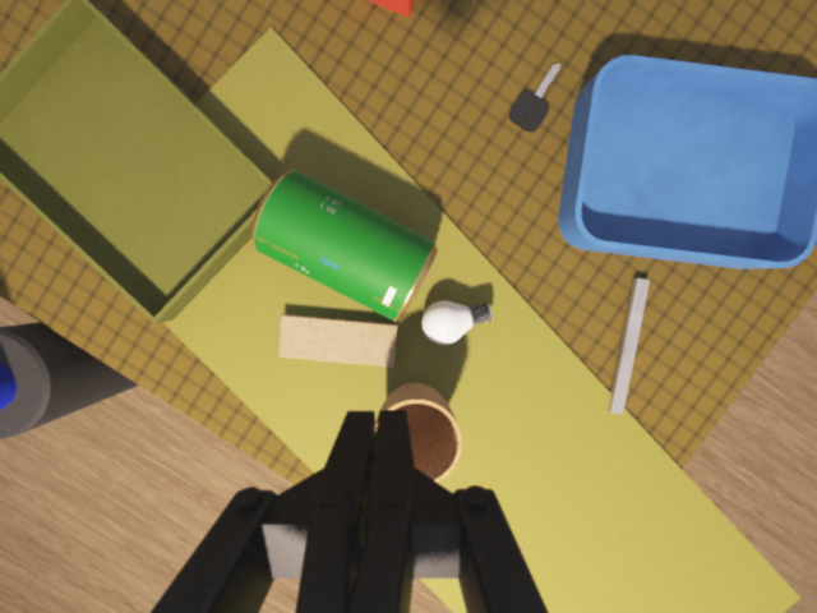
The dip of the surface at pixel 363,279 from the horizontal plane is 26 deg.
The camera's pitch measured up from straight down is 4 deg.
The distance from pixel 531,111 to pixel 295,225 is 211 millimetres.
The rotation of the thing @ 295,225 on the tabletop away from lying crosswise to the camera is 27 deg.
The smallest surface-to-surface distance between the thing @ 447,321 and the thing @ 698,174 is 85 millimetres.
